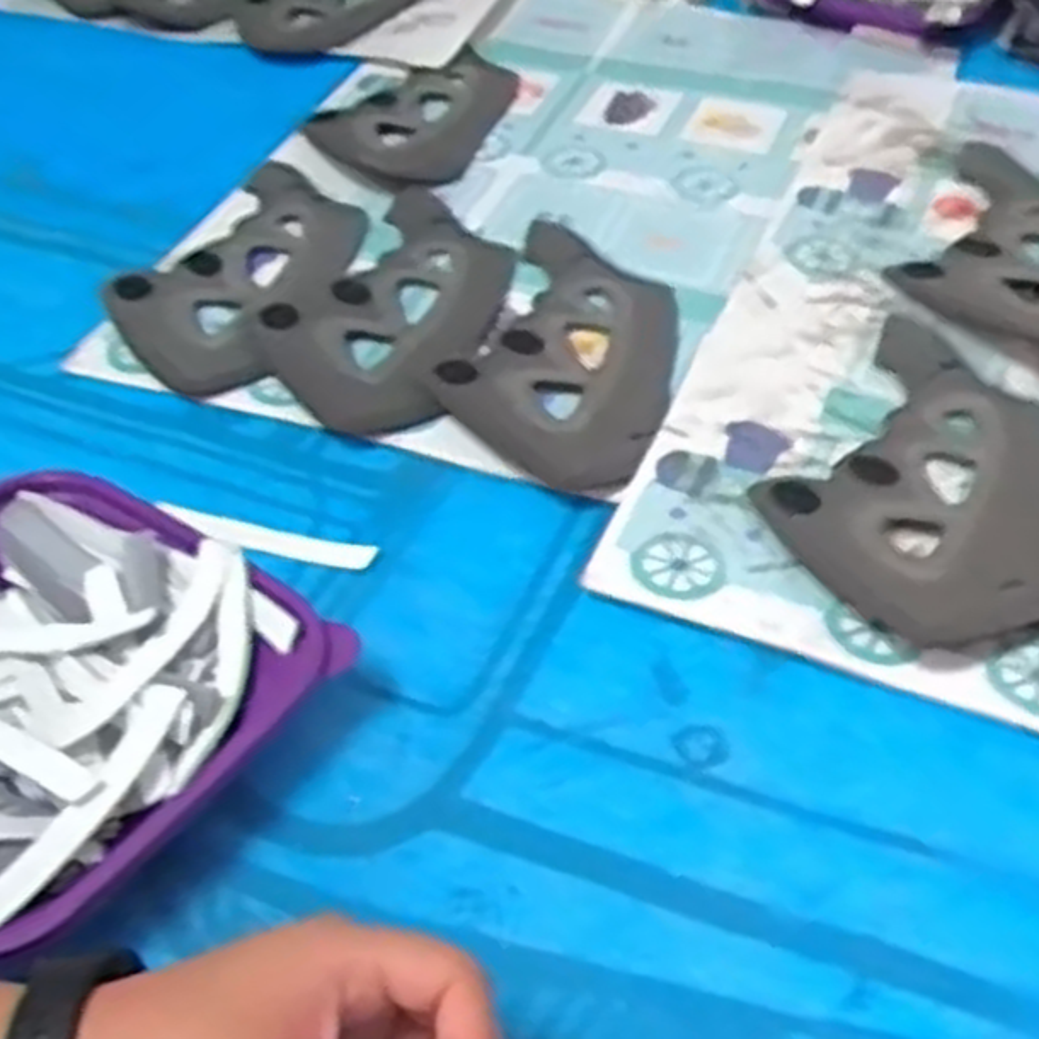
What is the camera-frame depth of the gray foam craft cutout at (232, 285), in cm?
72.5
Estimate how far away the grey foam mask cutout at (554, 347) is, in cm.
66.6
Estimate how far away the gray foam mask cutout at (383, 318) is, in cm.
69.7
